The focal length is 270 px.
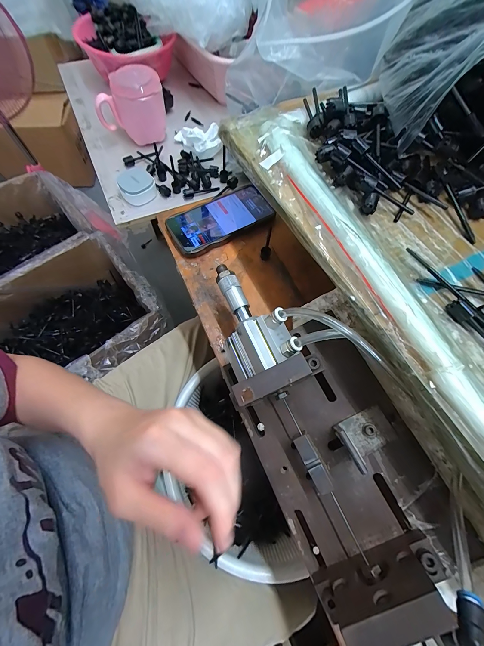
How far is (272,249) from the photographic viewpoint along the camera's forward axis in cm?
40.0

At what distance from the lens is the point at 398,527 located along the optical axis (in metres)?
0.246

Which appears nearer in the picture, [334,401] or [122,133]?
[334,401]

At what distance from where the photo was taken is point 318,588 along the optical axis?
0.235m

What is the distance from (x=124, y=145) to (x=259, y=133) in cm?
30.9

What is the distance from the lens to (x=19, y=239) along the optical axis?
81.4 cm

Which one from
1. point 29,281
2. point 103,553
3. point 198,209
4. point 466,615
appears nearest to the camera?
point 466,615

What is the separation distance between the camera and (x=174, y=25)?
440mm

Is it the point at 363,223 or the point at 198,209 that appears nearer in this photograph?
the point at 363,223

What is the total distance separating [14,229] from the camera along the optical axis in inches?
32.36

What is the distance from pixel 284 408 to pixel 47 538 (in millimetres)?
236

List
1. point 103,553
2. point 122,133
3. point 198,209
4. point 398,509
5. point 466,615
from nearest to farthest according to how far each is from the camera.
point 466,615 < point 398,509 < point 103,553 < point 198,209 < point 122,133

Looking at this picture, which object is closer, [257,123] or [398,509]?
[398,509]

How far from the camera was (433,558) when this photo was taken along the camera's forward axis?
21.8 centimetres

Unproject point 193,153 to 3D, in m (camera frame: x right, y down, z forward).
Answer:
(-0.084, -0.296, 0.453)

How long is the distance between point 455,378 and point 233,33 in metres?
0.602

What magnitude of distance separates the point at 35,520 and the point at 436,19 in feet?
1.826

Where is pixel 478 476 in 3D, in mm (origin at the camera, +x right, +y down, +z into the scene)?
(160, 104, 187)

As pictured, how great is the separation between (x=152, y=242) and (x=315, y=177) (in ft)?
3.678

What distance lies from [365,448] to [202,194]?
42.9cm

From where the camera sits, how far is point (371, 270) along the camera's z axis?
0.221m

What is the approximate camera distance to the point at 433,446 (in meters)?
0.269

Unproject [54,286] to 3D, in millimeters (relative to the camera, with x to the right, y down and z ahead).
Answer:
(-528, -104, 731)
